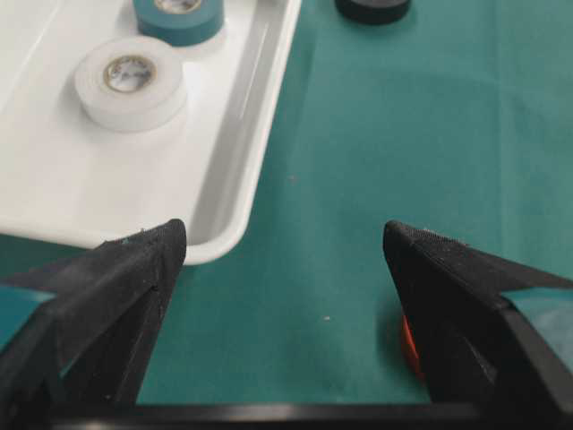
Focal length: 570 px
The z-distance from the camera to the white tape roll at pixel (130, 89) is 0.408m.
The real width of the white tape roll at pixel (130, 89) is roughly 0.072m.
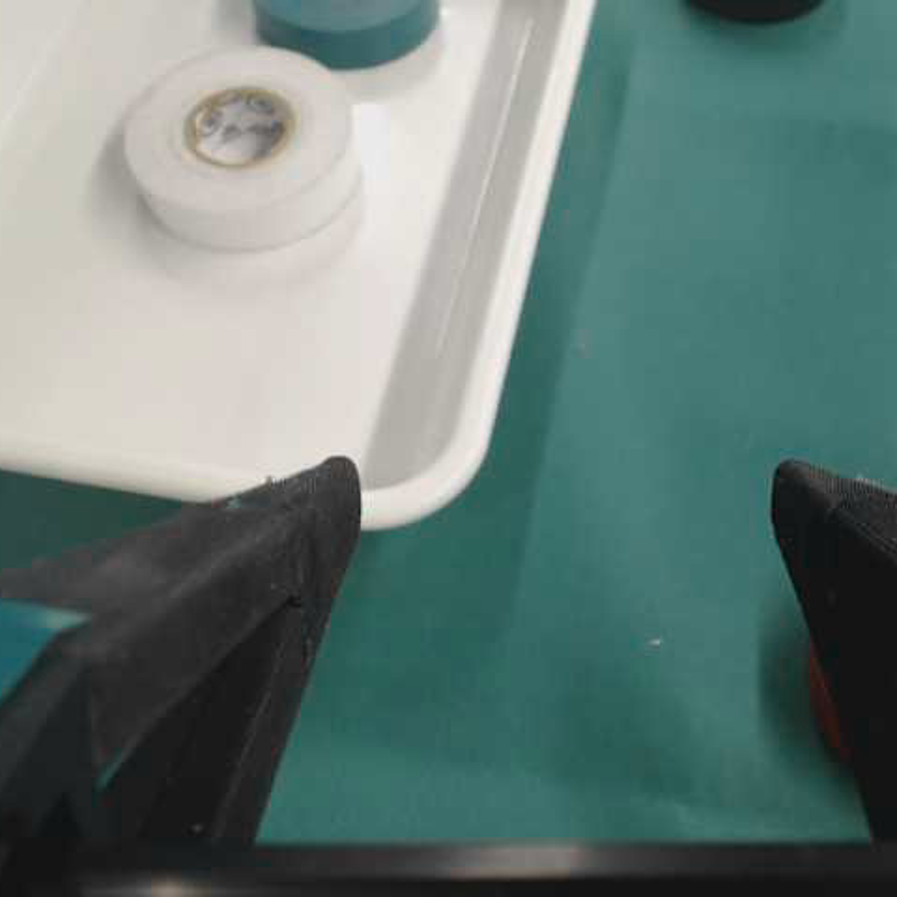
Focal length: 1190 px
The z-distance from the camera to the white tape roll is 0.407m.
